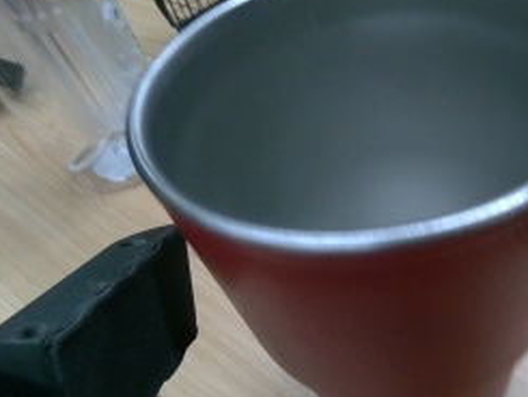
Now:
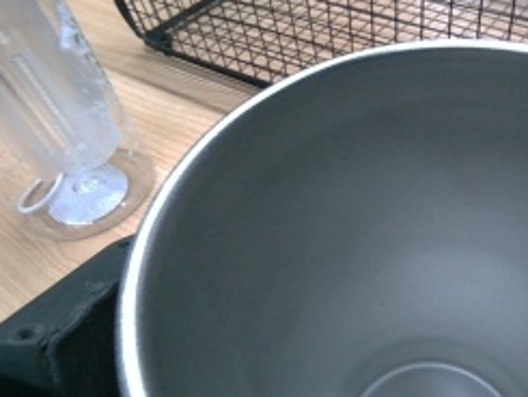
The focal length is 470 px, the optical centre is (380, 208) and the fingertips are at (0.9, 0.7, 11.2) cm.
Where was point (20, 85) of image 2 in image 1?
[71, 51]
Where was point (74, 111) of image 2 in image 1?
[113, 74]
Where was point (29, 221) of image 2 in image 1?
[77, 177]
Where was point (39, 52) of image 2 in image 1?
[86, 23]
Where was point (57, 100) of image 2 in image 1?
[99, 65]
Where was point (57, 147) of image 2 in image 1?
[100, 109]
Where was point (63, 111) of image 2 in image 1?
[104, 74]
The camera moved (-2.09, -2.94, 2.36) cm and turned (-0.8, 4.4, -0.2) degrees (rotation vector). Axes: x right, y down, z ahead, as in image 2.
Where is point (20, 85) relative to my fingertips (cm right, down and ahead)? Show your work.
Same point in image 1: (71, 51)
Lens distortion: small
Without the rotation = (71, 51) rotated by (0.8, -4.4, 0.2) degrees = (15, 33)
Disparity in y = 33 − 85 = -52 px
Pixels from centre = 33 − 208 = -175 px
Depth = (focal length × move down − pixels from centre × move ahead) ÷ disparity = (470 × (-2.94) − (-175) × 2.36) ÷ (-52) = (-1381.8 − (-413)) ÷ (-52) = -968.8 ÷ (-52) = 18.6 cm
Right of the camera ≈ -14.4 cm
Down from the camera ≈ -4.9 cm
From the fingertips = (right, down, depth) − fingertips = (-14.4, -4.9, 18.6) − (0.9, 0.7, 11.2) = (-15.3, -5.6, 7.4) cm
Is that point where the fingertips would close? no
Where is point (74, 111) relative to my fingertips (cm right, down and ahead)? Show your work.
Same point in image 1: (113, 74)
Lens distortion: small
Without the rotation = (113, 74) rotated by (0.8, -4.4, 0.2) degrees = (62, 59)
Disparity in y = 59 − 111 = -52 px
Pixels from centre = 59 − 208 = -149 px
Depth = (focal length × move down − pixels from centre × move ahead) ÷ disparity = (470 × (-2.94) − (-149) × 2.36) ÷ (-52) = (-1381.8 − (-351.64)) ÷ (-52) = -1030.16 ÷ (-52) = 19.8 cm
Right of the camera ≈ -13.0 cm
Down from the camera ≈ -4.2 cm
From the fingertips = (right, down, depth) − fingertips = (-13.0, -4.2, 19.8) − (0.9, 0.7, 11.2) = (-13.9, -4.9, 8.6) cm
Is that point where the fingertips would close? no
